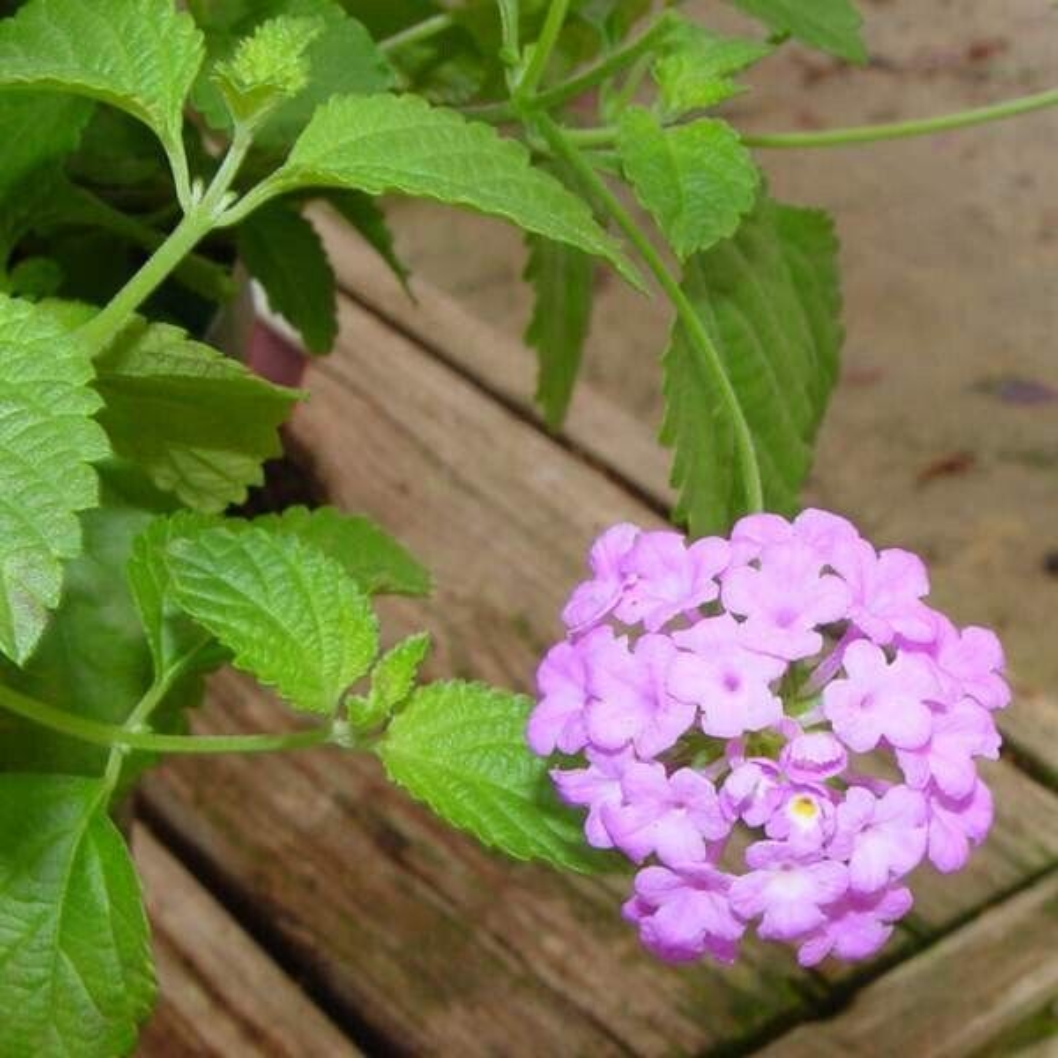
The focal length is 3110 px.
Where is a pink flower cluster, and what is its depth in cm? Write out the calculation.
Pixel: (767, 732)
Edge pixels: (570, 602), (965, 859)
Size in pixels = sqrt((965 - 570)^2 + (859 - 602)^2) = 471 px
Physical size: about 3.5 cm
Distance from the camera = focal length * physical size / size in pixels = 3110 * 3.5 / 471 = 23.1 cm
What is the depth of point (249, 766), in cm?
33.0
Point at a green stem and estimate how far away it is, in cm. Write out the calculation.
Pixel: (676, 300)
Edge pixels: (542, 113), (760, 508)
Size in pixels = sqrt((760 - 542)^2 + (508 - 113)^2) = 451 px
Physical size: about 3.8 cm
Distance from the camera = focal length * physical size / size in pixels = 3110 * 3.8 / 451 = 26.2 cm
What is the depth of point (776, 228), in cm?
31.0
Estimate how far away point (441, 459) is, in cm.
37.0
